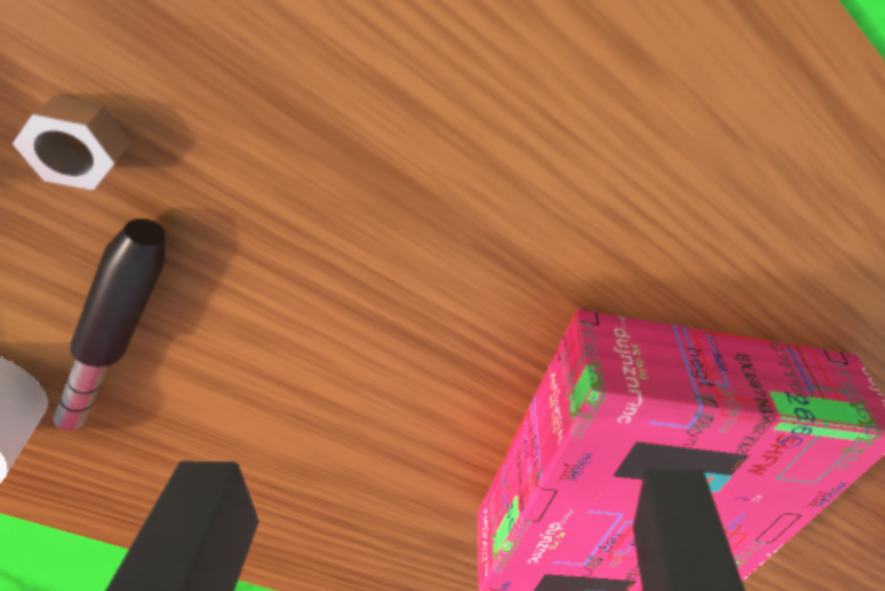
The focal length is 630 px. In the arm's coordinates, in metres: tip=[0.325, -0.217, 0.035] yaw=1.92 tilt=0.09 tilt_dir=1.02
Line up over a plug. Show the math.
Plug: pixel (110, 314)
Spot straight below the gripper: (450, 302)
Error right in the image ~ -0.063 m
Error up in the image ~ 0.009 m
Image right, in the arm's axes = (cos(yaw), sin(yaw)) = (cos(1.92), sin(1.92)) = (-0.342, 0.940)
Image up, in the arm's axes = (-sin(yaw), cos(yaw)) = (-0.940, -0.342)
Move = error right * image right + error up * image up = -0.063 * (-0.342, 0.940) + 0.009 * (-0.940, -0.342) = (0.013, -0.062) m
Goal = tip + move = (0.325, -0.217) + (0.013, -0.062) = (0.338, -0.279) m
Distance to move = sqrt(0.013**2 + (-0.062)**2) = 0.063 m
Lined up already (within 0.02 m)? 0.063 >= 0.02, so no
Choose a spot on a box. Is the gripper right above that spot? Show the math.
Box: pixel (672, 415)
Spot straight below the gripper: (450, 302)
Error right in the image ~ 0.044 m
Error up in the image ~ -0.011 m
Image right, in the arm's axes = (cos(yaw), sin(yaw)) = (cos(1.92), sin(1.92)) = (-0.342, 0.940)
Image up, in the arm's axes = (-sin(yaw), cos(yaw)) = (-0.940, -0.342)
Move = error right * image right + error up * image up = 0.044 * (-0.342, 0.940) + (-0.011) * (-0.940, -0.342) = (-0.005, 0.045) m
Goal = tip + move = (0.325, -0.217) + (-0.005, 0.045) = (0.320, -0.172) m
Distance to move = sqrt((-0.005)**2 + 0.045**2) = 0.045 m
Lined up (within 0.02 m)? 0.045 >= 0.02, so no
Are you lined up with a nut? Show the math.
Nut: pixel (63, 156)
Spot straight below the gripper: (450, 302)
Error right in the image ~ -0.063 m
Error up in the image ~ 0.040 m
Image right, in the arm's axes = (cos(yaw), sin(yaw)) = (cos(1.92), sin(1.92)) = (-0.342, 0.940)
Image up, in the arm's axes = (-sin(yaw), cos(yaw)) = (-0.940, -0.342)
Move = error right * image right + error up * image up = -0.063 * (-0.342, 0.940) + 0.040 * (-0.940, -0.342) = (-0.016, -0.073) m
Goal = tip + move = (0.325, -0.217) + (-0.016, -0.073) = (0.309, -0.290) m
Distance to move = sqrt((-0.016)**2 + (-0.073)**2) = 0.075 m
Lined up (within 0.02 m)? 0.075 >= 0.02, so no
